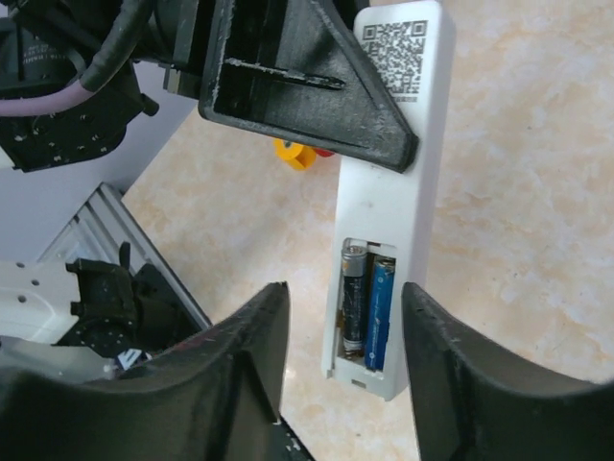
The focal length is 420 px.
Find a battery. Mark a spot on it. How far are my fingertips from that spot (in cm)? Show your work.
Where the fingertips would meet: pixel (343, 290), depth: about 14.9 cm
Battery: pixel (383, 264), depth: about 15.8 cm
Forward = object depth - fingertip depth = 15.8 - 14.9 = 0.9 cm
Right of the fingertips: about 1.5 cm
Down from the fingertips: about -0.9 cm
Straight-line distance = sqrt(forward^2 + right^2 + down^2) = sqrt(0.9^2 + 1.5^2 + (-0.9)^2) = 2.0 cm
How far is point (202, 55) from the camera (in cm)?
16.6
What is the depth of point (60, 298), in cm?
38.1
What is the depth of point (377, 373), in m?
0.16
